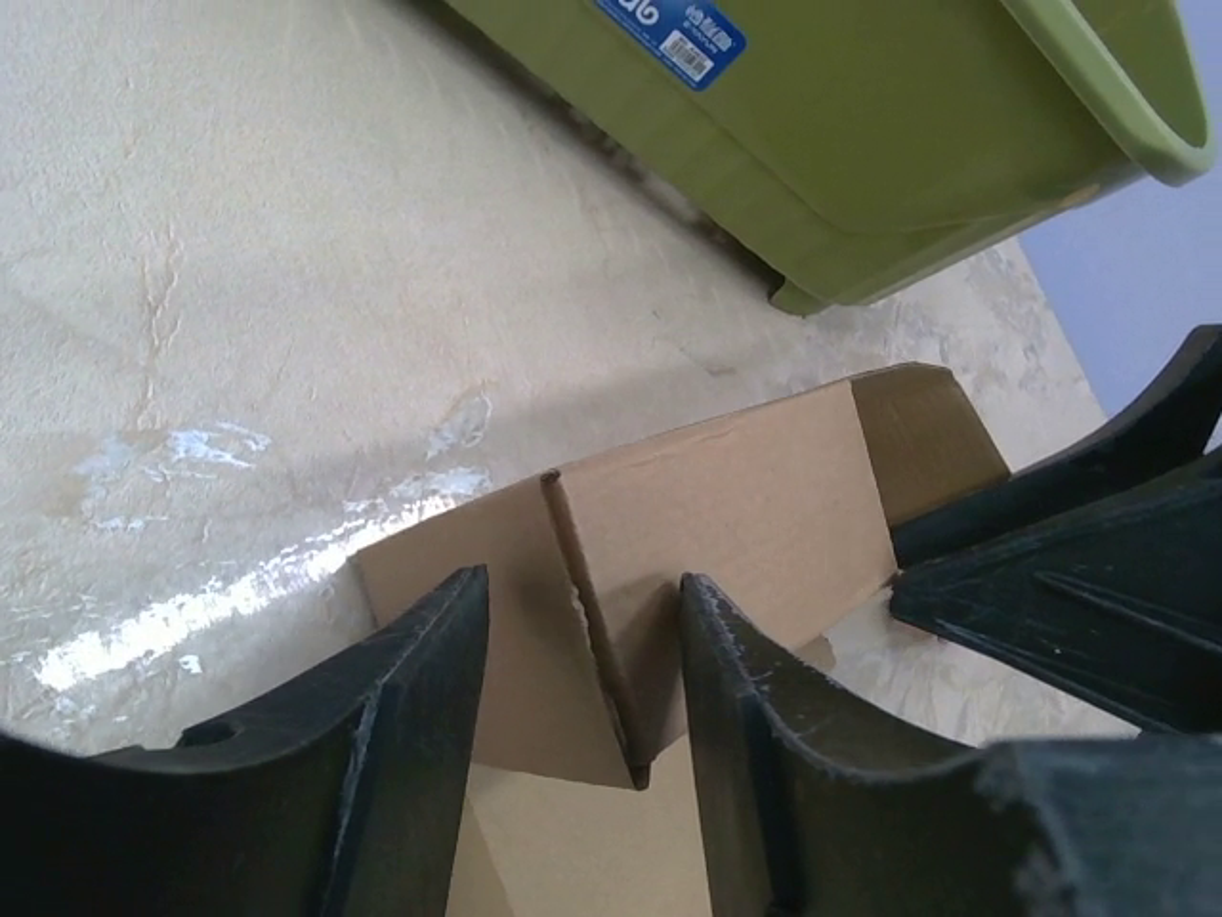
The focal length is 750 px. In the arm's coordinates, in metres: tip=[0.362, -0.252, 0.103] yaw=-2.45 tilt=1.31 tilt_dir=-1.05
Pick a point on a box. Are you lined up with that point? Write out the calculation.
Box: at (774, 497)
Spot straight below the gripper: (582, 587)
Gap right in the image ~ 0.048 m
Gap up in the image ~ 0.027 m
Image right, in the arm's axes = (cos(yaw), sin(yaw)) = (cos(-2.45), sin(-2.45)) = (-0.770, -0.638)
Image up, in the arm's axes = (-sin(yaw), cos(yaw)) = (0.638, -0.770)
Move = gap right * image right + gap up * image up = 0.048 * (-0.770, -0.638) + 0.027 * (0.638, -0.770) = (-0.020, -0.051) m
Target = tip + move = (0.362, -0.252) + (-0.020, -0.051) = (0.342, -0.303) m
Length of the move = sqrt((-0.020)**2 + (-0.051)**2) = 0.055 m
Lined up (within 0.02 m)? 0.055 >= 0.02, so no
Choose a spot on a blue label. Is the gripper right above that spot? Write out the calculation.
Blue label: at (690, 37)
Spot straight below the gripper: (582, 587)
Gap right in the image ~ 0.042 m
Gap up in the image ~ 0.200 m
Image right, in the arm's axes = (cos(yaw), sin(yaw)) = (cos(-2.45), sin(-2.45)) = (-0.770, -0.638)
Image up, in the arm's axes = (-sin(yaw), cos(yaw)) = (0.638, -0.770)
Move = gap right * image right + gap up * image up = 0.042 * (-0.770, -0.638) + 0.200 * (0.638, -0.770) = (0.095, -0.181) m
Target = tip + move = (0.362, -0.252) + (0.095, -0.181) = (0.457, -0.433) m
Length of the move = sqrt(0.095**2 + (-0.181)**2) = 0.204 m
Lined up (within 0.02 m)? 0.204 >= 0.02, so no
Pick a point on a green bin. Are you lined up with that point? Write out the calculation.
Green bin: at (867, 142)
Spot straight below the gripper: (582, 587)
Gap right in the image ~ 0.112 m
Gap up in the image ~ 0.179 m
Image right, in the arm's axes = (cos(yaw), sin(yaw)) = (cos(-2.45), sin(-2.45)) = (-0.770, -0.638)
Image up, in the arm's axes = (-sin(yaw), cos(yaw)) = (0.638, -0.770)
Move = gap right * image right + gap up * image up = 0.112 * (-0.770, -0.638) + 0.179 * (0.638, -0.770) = (0.028, -0.209) m
Target = tip + move = (0.362, -0.252) + (0.028, -0.209) = (0.390, -0.461) m
Length of the move = sqrt(0.028**2 + (-0.209)**2) = 0.211 m
Lined up (within 0.02 m)? 0.211 >= 0.02, so no
